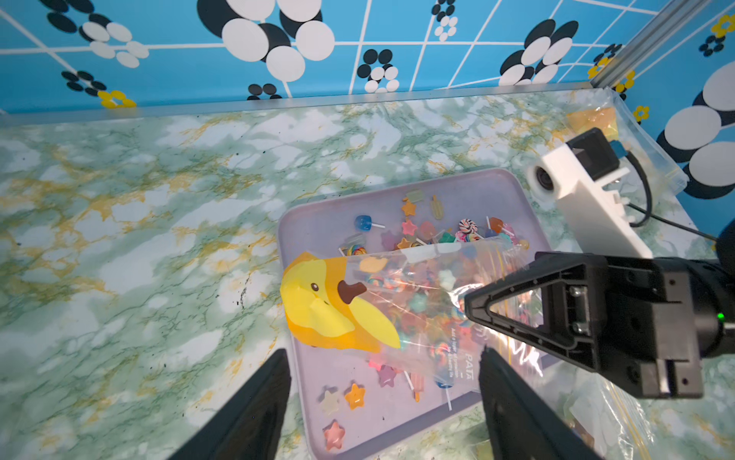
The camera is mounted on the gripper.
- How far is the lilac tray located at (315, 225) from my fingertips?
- Looks like 0.268 meters.
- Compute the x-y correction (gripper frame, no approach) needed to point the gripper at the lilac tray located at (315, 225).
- Move the gripper 0.086 meters left and 0.078 meters down.
